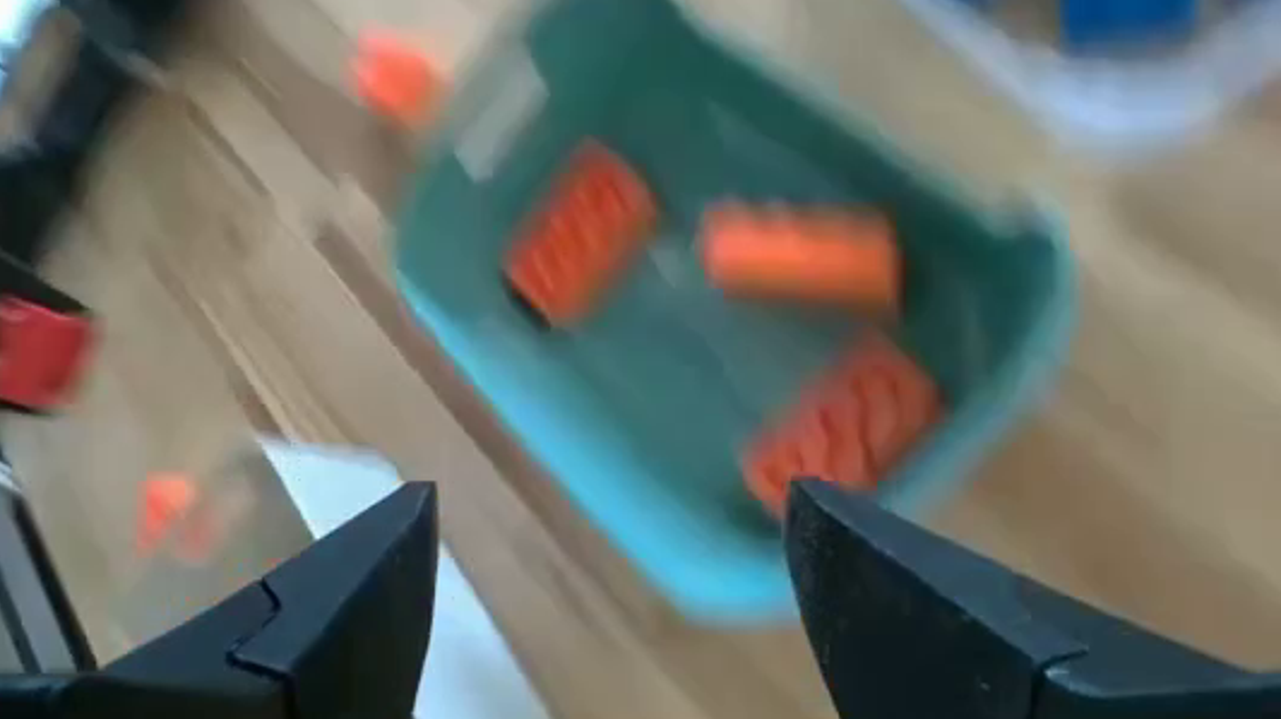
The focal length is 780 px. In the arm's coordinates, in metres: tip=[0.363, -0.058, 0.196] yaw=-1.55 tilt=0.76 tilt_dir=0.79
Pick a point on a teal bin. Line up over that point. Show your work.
Teal bin: pixel (635, 397)
Spot straight below the gripper: (888, 504)
Offset right in the image ≈ -0.095 m
Offset up in the image ≈ 0.044 m
Image right, in the arm's axes = (cos(yaw), sin(yaw)) = (cos(-1.55), sin(-1.55)) = (0.021, -1.000)
Image up, in the arm's axes = (-sin(yaw), cos(yaw)) = (1.000, 0.021)
Move = offset right · image right + offset up · image up = -0.095 · (0.021, -1.000) + 0.044 · (1.000, 0.021) = (0.042, 0.096) m
New position = tip + move = (0.363, -0.058) + (0.042, 0.096) = (0.405, 0.038) m
Length of the move = √(0.042² + 0.096²) = 0.105 m
Lined up before the move (within 0.02 m)? 0.105 ≥ 0.02, so no
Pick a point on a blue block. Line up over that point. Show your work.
Blue block: pixel (1104, 10)
Spot straight below the gripper: (888, 504)
Offset right in the image ≈ 0.077 m
Offset up in the image ≈ 0.157 m
Image right, in the arm's axes = (cos(yaw), sin(yaw)) = (cos(-1.55), sin(-1.55)) = (0.021, -1.000)
Image up, in the arm's axes = (-sin(yaw), cos(yaw)) = (1.000, 0.021)
Move = offset right · image right + offset up · image up = 0.077 · (0.021, -1.000) + 0.157 · (1.000, 0.021) = (0.159, -0.074) m
New position = tip + move = (0.363, -0.058) + (0.159, -0.074) = (0.522, -0.132) m
Length of the move = √(0.159² + (-0.074)²) = 0.175 m
Lined up before the move (within 0.02 m)? 0.175 ≥ 0.02, so no
